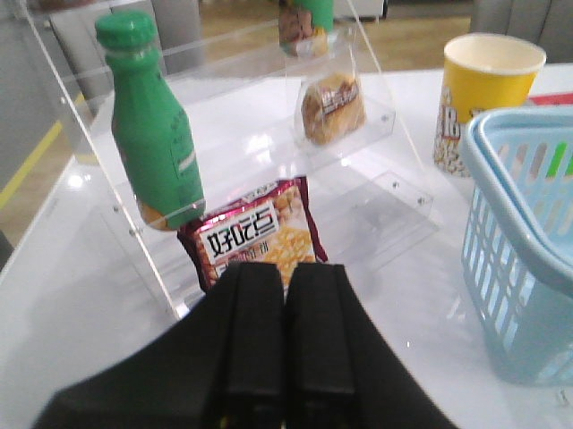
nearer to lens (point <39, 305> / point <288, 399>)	point <288, 399>
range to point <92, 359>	45 centimeters
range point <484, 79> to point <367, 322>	52 centimeters
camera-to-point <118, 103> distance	36 centimeters
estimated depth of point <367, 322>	9 centimeters
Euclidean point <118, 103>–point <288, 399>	34 centimeters
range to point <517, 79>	52 centimeters
